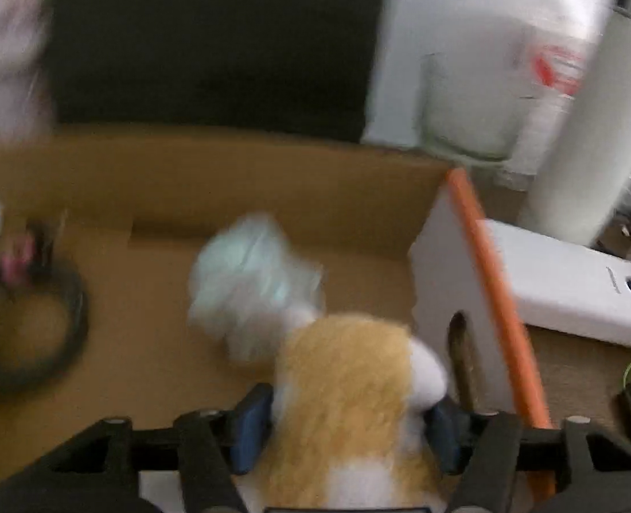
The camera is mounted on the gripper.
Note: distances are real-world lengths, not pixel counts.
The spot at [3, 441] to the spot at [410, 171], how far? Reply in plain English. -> approx 25 cm
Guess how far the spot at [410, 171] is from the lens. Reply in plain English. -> 22 cm or so.
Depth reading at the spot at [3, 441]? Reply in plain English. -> 15 cm, roughly.
